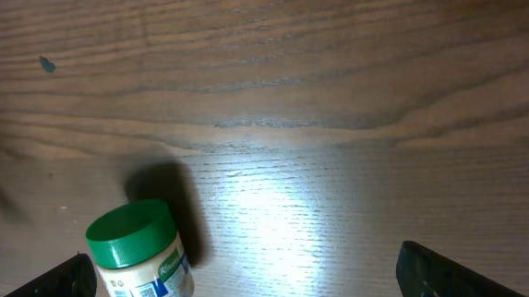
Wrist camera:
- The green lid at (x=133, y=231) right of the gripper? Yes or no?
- No
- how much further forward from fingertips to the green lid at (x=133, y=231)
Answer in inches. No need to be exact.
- 4 inches
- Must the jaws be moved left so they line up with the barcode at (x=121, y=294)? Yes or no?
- Yes
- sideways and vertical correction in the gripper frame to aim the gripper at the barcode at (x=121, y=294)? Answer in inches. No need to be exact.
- 3 inches to the left / 4 inches down
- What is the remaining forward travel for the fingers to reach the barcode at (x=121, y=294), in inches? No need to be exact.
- 3 inches
